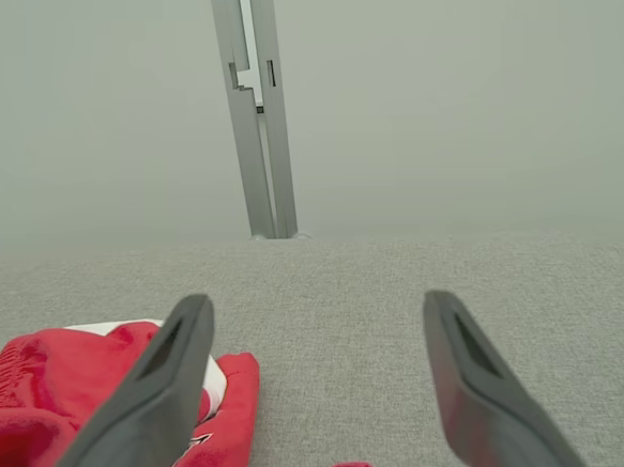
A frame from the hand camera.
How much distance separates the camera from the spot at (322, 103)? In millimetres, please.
746 mm
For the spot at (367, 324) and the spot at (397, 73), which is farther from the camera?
the spot at (397, 73)
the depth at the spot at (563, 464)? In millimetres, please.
68 mm
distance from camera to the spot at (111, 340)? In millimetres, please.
288 mm
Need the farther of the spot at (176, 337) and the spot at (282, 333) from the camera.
the spot at (282, 333)
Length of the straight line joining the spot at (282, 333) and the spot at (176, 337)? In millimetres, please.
258 mm
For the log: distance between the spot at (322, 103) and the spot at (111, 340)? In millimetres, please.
533 mm
